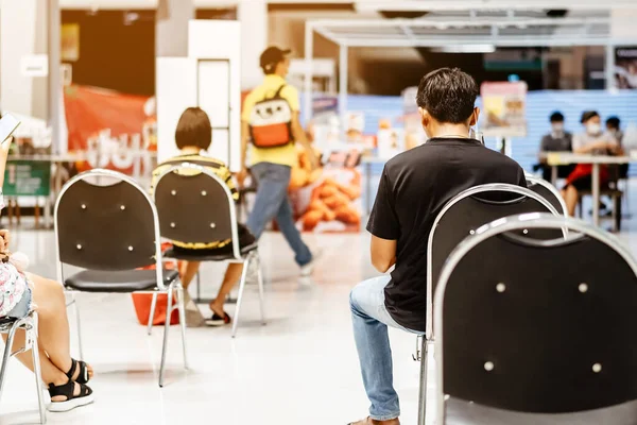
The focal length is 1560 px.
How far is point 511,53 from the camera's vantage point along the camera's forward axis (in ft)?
80.9

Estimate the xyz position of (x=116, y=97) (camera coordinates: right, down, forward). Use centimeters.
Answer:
(-250, -142, 1932)

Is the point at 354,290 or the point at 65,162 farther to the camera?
the point at 65,162

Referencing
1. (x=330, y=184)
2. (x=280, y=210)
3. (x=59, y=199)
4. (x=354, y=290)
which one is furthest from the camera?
(x=330, y=184)

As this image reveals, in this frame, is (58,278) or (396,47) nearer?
(58,278)

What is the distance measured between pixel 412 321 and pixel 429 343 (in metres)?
0.08

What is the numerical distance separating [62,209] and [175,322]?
2.19 metres

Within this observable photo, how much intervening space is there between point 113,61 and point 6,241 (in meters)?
17.1

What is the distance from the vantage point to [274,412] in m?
5.59

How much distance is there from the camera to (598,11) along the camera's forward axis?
21.2m

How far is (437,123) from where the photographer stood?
14.3 ft

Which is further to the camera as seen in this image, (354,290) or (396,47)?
(396,47)

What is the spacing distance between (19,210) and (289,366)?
1188 cm

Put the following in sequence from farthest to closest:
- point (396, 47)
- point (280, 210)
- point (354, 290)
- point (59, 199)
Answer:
point (396, 47)
point (280, 210)
point (59, 199)
point (354, 290)

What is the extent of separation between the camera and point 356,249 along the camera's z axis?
1416 cm

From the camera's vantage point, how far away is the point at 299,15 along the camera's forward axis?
61.7ft

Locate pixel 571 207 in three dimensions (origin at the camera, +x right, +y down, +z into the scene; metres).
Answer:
(2.57, -0.05, 15.88)

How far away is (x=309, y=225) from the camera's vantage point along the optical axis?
1647 centimetres

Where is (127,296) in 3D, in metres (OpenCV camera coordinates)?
(-1.19, 0.53, 9.72)

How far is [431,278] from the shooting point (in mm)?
4120

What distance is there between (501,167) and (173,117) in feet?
21.1

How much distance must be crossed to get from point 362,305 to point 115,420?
1214 millimetres

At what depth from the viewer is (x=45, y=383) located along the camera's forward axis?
5.63 meters
